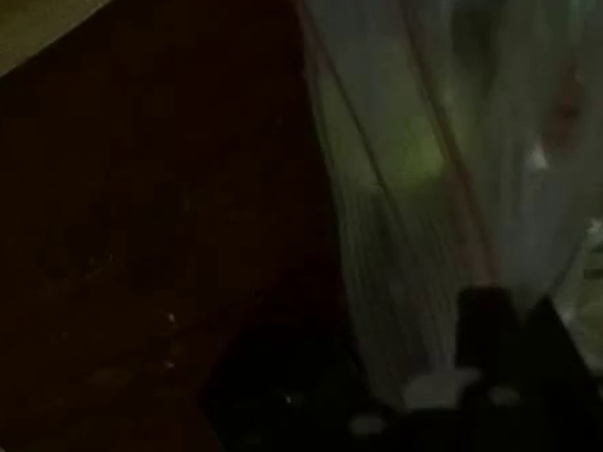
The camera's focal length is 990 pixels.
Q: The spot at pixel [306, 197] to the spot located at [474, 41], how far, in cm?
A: Around 31.2 cm.
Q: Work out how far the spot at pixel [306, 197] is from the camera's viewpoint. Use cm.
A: Around 49.2 cm.
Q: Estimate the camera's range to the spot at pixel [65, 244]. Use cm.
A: Around 57.6 cm.
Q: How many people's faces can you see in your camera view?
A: There are no faces in view.
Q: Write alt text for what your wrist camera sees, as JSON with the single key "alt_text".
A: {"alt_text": "A dim, blurry close-up of translucent plastic with reddish lines, beside a dark brown surface, with black shapes along the bottom edge."}
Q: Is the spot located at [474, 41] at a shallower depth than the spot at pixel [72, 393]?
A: Yes.
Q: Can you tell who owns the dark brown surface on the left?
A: No, I can't tell who owns it from this photo.
